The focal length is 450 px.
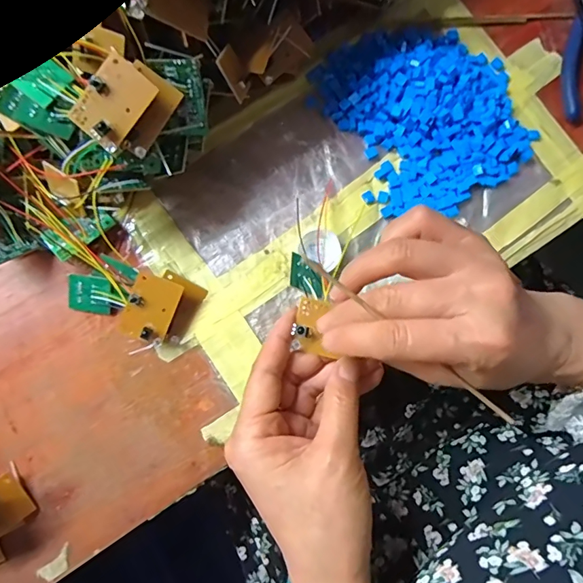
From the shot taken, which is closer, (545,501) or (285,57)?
(545,501)

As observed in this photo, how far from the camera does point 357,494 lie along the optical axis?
209mm

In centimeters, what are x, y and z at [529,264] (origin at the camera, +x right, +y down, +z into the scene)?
(21.8, -2.5, 41.1)

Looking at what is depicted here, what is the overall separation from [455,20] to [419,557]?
0.383 metres

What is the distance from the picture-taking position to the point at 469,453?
0.298 m

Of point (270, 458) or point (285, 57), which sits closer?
point (270, 458)

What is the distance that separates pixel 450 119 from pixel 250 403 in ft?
0.790

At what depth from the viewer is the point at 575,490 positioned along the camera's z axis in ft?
0.695

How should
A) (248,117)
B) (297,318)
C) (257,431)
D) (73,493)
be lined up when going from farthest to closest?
1. (248,117)
2. (73,493)
3. (297,318)
4. (257,431)

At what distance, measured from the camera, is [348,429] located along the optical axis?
22.1 centimetres

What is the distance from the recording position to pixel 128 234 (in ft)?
1.053

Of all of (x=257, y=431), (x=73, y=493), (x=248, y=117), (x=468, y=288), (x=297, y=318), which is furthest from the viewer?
(x=248, y=117)

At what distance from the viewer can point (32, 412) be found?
304 millimetres

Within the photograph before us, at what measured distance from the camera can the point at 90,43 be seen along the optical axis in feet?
0.804

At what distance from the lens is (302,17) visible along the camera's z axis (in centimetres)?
31.2

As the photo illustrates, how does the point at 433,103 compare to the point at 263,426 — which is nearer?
the point at 263,426

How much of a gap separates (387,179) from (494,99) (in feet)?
0.319

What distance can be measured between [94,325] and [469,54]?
34.1 cm

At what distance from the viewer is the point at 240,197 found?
0.325 metres

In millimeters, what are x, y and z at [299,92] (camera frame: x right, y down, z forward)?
(6, -150, 338)

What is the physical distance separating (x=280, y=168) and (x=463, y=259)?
0.167m

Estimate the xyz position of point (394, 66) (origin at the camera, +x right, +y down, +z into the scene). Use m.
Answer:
(0.073, -0.159, 0.318)

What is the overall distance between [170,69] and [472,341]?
222 mm
